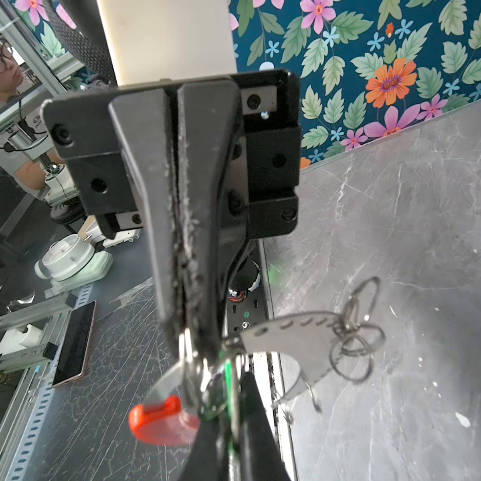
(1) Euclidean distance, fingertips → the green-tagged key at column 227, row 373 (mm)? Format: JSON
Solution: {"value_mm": 36}
